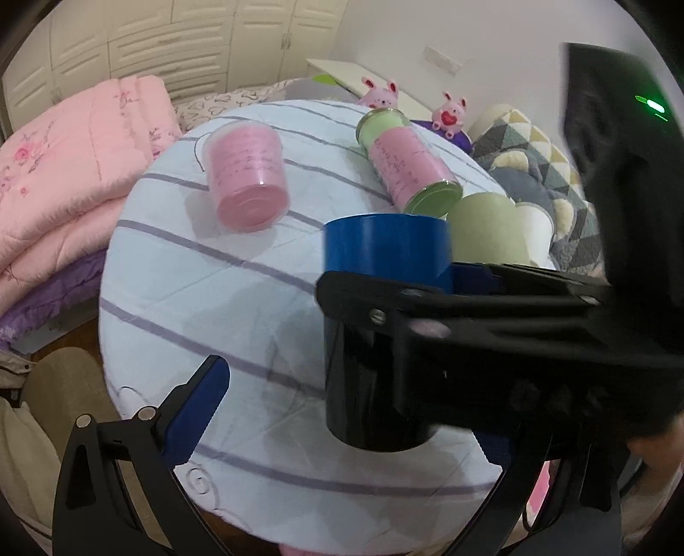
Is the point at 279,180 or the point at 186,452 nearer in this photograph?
the point at 186,452

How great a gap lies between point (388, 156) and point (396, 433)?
23.1 centimetres

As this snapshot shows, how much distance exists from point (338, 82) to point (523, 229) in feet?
4.289

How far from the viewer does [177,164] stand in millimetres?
210

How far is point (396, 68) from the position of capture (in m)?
1.171

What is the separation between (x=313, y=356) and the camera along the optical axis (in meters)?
0.163

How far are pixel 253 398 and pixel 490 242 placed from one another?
20.7 cm

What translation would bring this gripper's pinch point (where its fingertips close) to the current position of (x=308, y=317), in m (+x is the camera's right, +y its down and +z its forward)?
(-0.018, -0.011, 0.045)

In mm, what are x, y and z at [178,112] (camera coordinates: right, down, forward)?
(-759, -813, 906)

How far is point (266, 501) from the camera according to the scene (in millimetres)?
109

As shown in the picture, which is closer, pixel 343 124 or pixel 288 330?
pixel 288 330

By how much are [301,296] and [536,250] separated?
243 mm

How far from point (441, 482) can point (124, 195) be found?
72.9cm

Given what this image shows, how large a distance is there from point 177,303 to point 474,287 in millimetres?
182

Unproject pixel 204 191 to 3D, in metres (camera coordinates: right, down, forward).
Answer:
(-0.116, -0.079, 0.202)

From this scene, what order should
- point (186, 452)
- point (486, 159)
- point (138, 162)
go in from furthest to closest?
point (486, 159) > point (138, 162) > point (186, 452)

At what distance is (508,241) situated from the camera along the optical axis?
186 millimetres

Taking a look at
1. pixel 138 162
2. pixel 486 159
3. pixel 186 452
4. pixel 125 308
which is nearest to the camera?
pixel 186 452

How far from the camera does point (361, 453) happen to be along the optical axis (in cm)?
13.8

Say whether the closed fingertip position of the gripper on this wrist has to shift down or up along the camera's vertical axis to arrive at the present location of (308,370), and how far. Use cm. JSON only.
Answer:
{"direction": "down", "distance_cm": 2.1}

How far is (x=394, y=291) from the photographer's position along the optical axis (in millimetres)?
78

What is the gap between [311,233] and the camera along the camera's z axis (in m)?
0.211

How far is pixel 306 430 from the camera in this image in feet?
0.454

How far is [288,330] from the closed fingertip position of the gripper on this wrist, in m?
0.048

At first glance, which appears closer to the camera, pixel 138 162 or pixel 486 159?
pixel 138 162

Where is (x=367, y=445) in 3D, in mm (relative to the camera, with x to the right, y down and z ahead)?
(14, 75, 103)

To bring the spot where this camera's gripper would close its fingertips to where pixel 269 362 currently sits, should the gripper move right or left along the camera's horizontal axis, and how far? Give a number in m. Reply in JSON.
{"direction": "left", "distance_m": 0.041}
